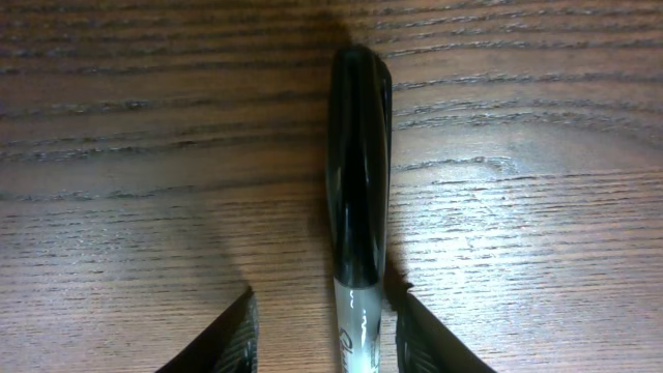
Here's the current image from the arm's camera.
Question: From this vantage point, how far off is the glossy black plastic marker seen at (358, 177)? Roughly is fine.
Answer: 7 centimeters

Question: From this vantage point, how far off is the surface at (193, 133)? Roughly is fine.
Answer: 7 centimeters

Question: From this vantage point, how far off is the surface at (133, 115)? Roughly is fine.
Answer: 7 centimeters

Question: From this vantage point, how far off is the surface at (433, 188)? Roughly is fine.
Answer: 8 centimeters

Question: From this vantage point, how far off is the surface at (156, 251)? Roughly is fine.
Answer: 9 centimeters

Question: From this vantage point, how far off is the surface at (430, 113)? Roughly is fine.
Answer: 7 centimeters

